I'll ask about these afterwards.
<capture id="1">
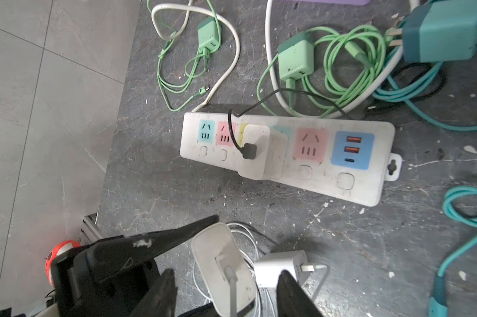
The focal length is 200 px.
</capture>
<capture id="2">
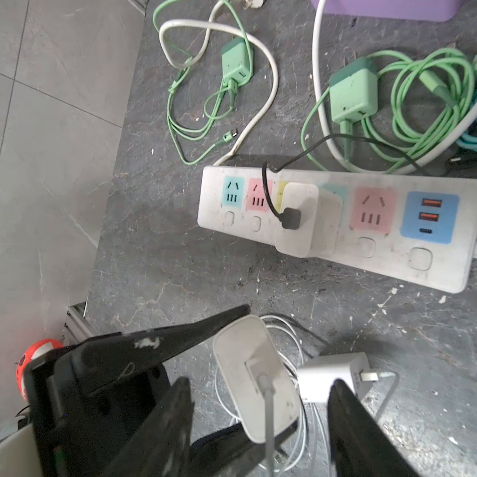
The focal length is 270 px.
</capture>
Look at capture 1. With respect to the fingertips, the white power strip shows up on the right side of the frame.
